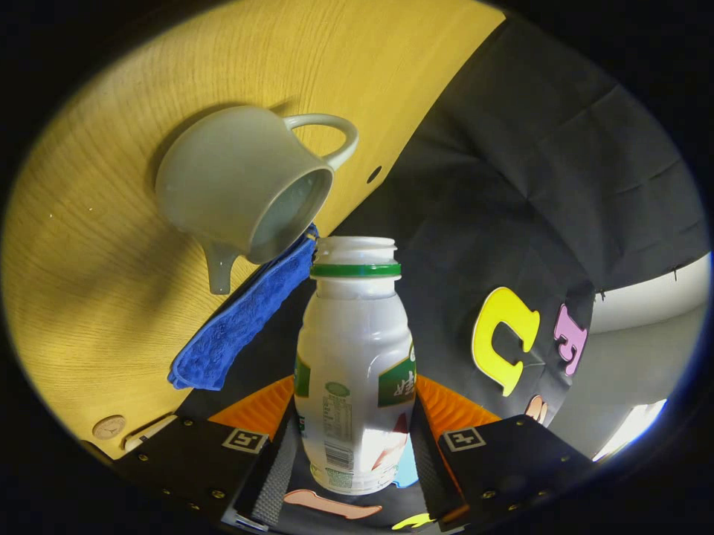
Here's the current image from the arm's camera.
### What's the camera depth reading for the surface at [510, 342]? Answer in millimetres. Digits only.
523

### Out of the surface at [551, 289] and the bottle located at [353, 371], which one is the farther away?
surface at [551, 289]

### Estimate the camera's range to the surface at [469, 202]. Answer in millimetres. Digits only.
580

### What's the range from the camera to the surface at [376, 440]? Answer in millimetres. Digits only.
74

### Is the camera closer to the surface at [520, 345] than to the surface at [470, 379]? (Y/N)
N

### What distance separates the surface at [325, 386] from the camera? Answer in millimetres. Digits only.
77

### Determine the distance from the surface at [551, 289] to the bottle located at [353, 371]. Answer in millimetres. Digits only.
881

